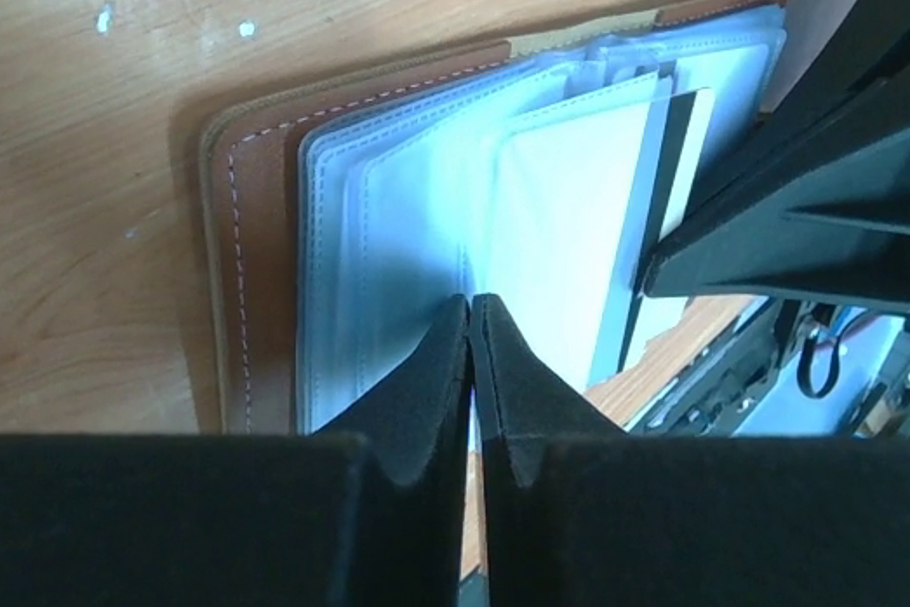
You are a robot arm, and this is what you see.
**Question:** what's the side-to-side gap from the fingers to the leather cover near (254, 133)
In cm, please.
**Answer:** 3.0 centimetres left

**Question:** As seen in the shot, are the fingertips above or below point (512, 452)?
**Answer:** above

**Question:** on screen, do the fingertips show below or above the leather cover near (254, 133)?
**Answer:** below

